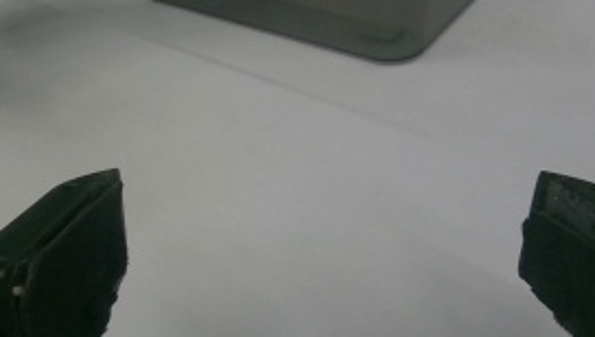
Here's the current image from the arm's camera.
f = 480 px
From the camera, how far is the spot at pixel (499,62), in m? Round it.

approximately 0.25 metres

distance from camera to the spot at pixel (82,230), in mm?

approximately 72 millimetres

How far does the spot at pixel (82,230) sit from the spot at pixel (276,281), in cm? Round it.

approximately 11 centimetres

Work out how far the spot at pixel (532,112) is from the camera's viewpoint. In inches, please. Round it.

approximately 9 inches

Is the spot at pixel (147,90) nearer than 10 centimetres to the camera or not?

no

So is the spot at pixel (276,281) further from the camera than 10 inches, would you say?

no

